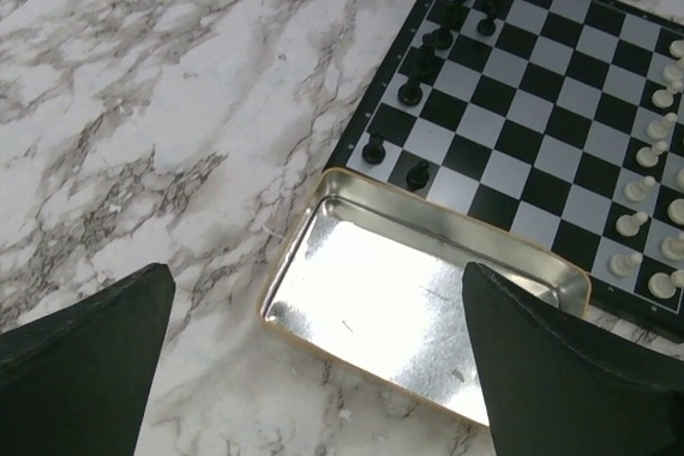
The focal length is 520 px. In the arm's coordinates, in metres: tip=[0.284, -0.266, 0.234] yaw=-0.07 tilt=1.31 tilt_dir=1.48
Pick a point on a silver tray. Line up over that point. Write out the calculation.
Silver tray: at (363, 293)
Spot straight below the gripper: (312, 376)
Error right in the picture ≈ 0.034 m
Error up in the picture ≈ 0.057 m
Picture right, in the arm's axes = (cos(yaw), sin(yaw)) = (cos(-0.07), sin(-0.07)) = (0.998, -0.070)
Picture up, in the arm's axes = (-sin(yaw), cos(yaw)) = (0.070, 0.998)
Move = error right × picture right + error up × picture up = 0.034 × (0.998, -0.070) + 0.057 × (0.070, 0.998) = (0.038, 0.055) m
Goal = tip + move = (0.284, -0.266) + (0.038, 0.055) = (0.322, -0.211) m
Length of the move = √(0.038² + 0.055²) = 0.067 m
Lined up already (within 0.02 m)? 0.067 ≥ 0.02, so no
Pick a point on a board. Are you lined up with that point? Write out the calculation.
Board: at (525, 127)
Spot straight below the gripper: (312, 376)
Error right in the picture ≈ 0.165 m
Error up in the picture ≈ 0.185 m
Picture right, in the arm's axes = (cos(yaw), sin(yaw)) = (cos(-0.07), sin(-0.07)) = (0.998, -0.070)
Picture up, in the arm's axes = (-sin(yaw), cos(yaw)) = (0.070, 0.998)
Move = error right × picture right + error up × picture up = 0.165 × (0.998, -0.070) + 0.185 × (0.070, 0.998) = (0.178, 0.173) m
Goal = tip + move = (0.284, -0.266) + (0.178, 0.173) = (0.462, -0.093) m
Length of the move = √(0.178² + 0.173²) = 0.248 m
Lined up (within 0.02 m)? 0.248 ≥ 0.02, so no
